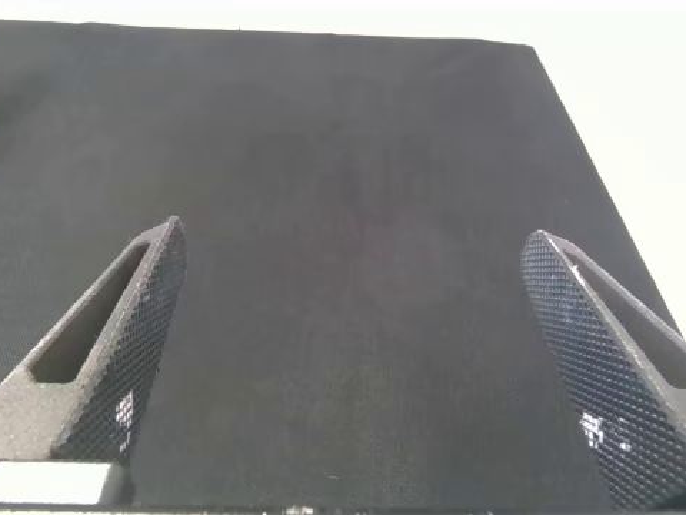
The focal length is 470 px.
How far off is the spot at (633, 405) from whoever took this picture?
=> Depth: 8.6 cm.
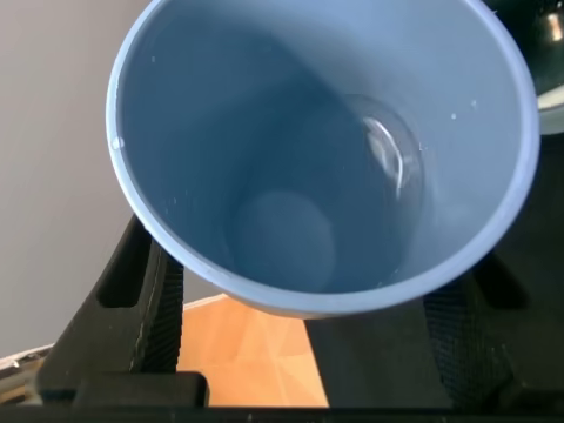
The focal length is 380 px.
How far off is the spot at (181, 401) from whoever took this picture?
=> Depth: 6.3 cm.
